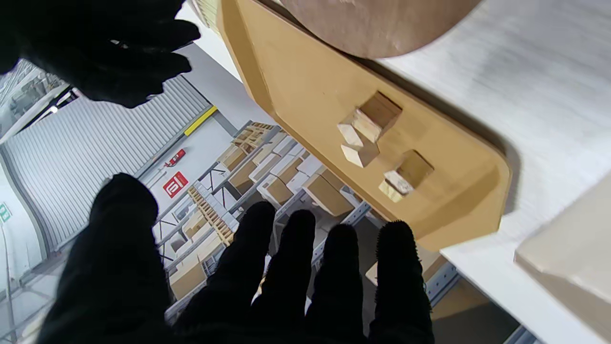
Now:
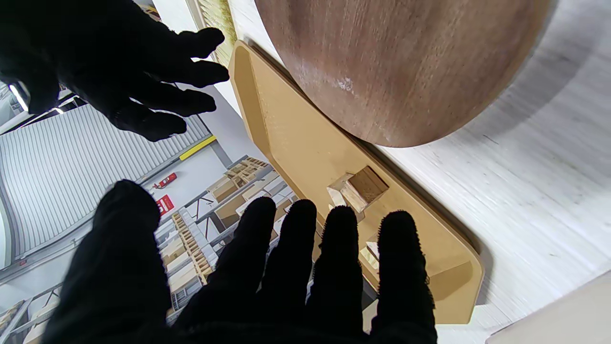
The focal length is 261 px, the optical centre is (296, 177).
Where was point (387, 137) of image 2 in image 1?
[397, 45]
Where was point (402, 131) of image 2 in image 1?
[412, 30]
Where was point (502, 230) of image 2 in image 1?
[529, 122]
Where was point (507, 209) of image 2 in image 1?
[534, 95]
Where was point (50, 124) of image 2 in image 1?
[50, 122]
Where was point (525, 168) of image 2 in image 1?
[554, 37]
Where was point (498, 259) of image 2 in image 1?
[525, 157]
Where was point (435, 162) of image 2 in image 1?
[449, 62]
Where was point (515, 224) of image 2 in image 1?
[543, 111]
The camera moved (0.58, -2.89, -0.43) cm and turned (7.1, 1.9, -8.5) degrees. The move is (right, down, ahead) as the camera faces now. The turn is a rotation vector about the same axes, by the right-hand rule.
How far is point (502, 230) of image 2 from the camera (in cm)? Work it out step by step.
Match in image 1: (529, 122)
Lens distortion: small
With the camera's turn undone = (529, 122) rotated by (-7.1, -1.9, 8.5) degrees = (515, 189)
Shift in y = 189 - 230 = -41 px
Pixels from centre = 189 - 177 = 12 px
Depth = (focal length * move down - pixels from centre * move ahead) / shift = (261 * (-2.89) - 12 * (-0.43)) / (-41) = (-754.29 - (-5.16)) / (-41) = -749.13 / (-41) = 18.3 cm
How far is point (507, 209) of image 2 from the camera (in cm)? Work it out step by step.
Match in image 1: (534, 95)
Lens distortion: small
With the camera's turn undone = (534, 95) rotated by (-7.1, -1.9, 8.5) degrees = (520, 164)
Shift in y = 164 - 209 = -45 px
Pixels from centre = 164 - 177 = -13 px
Depth = (focal length * move down - pixels from centre * move ahead) / shift = (261 * (-2.89) - (-13) * (-0.43)) / (-45) = (-754.29 - 5.59) / (-45) = -759.88 / (-45) = 16.9 cm
